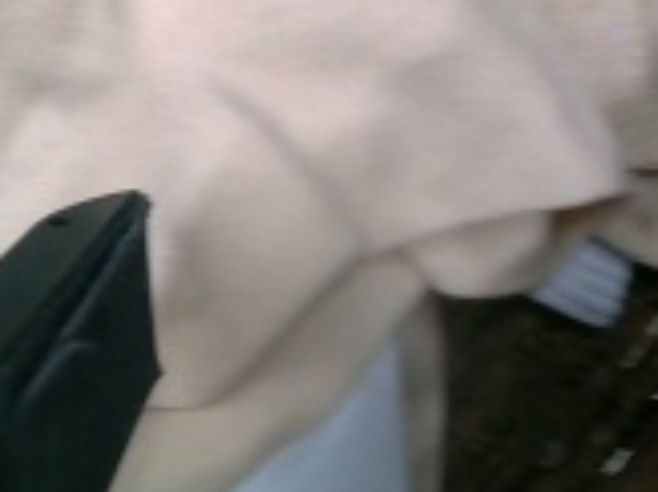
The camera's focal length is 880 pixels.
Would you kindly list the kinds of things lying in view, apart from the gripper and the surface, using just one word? Fabric
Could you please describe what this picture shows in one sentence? A blurry close-up shows folded pale pinkish-beige fabric with some light blue material beneath it, a black gripper part at the left edge, and a dark brown surface at the lower right.
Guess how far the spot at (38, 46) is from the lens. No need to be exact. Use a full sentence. The spot at (38, 46) is at a depth of 137 millimeters.
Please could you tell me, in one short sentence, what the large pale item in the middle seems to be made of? It seems to be made of soft cloth.
